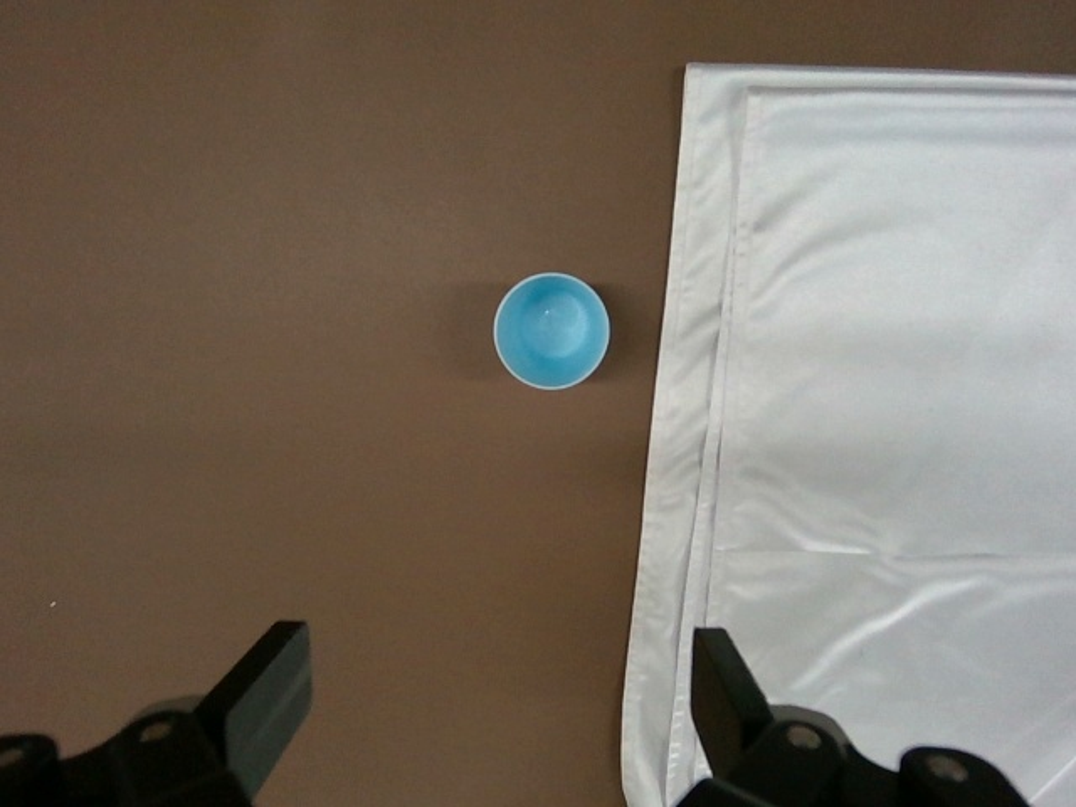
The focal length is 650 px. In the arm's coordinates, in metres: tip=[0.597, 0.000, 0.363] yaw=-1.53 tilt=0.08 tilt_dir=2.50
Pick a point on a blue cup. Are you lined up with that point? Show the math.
Blue cup: at (550, 323)
Where the gripper would land: (553, 420)
Error right in the image ≈ -0.001 m
Error up in the image ≈ 0.076 m
Image right, in the arm's axes = (cos(yaw), sin(yaw)) = (cos(-1.53), sin(-1.53)) = (0.041, -0.999)
Image up, in the arm's axes = (-sin(yaw), cos(yaw)) = (0.999, 0.041)
Move = error right × image right + error up × image up = -0.001 × (0.041, -0.999) + 0.076 × (0.999, 0.041) = (0.076, 0.004) m
New position = tip + move = (0.597, 0.000) + (0.076, 0.004) = (0.673, 0.004) m
Distance to move = √(0.076² + 0.004²) = 0.076 m
Lined up (within 0.02 m)? 0.076 ≥ 0.02, so no
